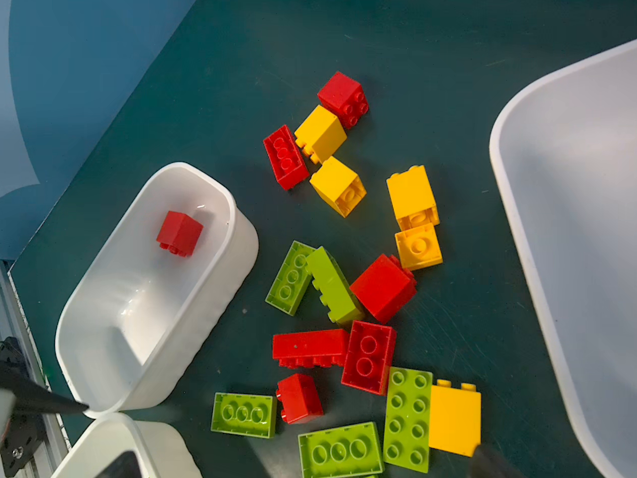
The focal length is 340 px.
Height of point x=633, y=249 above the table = 0 centimetres
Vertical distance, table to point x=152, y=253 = 2 centimetres
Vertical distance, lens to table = 29 centimetres
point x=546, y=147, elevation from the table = 2 centimetres
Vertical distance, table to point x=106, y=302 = 3 centimetres
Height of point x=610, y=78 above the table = 5 centimetres
